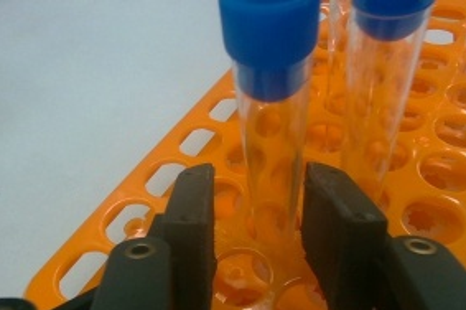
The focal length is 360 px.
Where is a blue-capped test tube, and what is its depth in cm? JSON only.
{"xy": [387, 22], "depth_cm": 6.3}
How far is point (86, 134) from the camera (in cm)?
24.0
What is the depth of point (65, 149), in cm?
23.3
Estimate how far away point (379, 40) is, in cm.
6.7
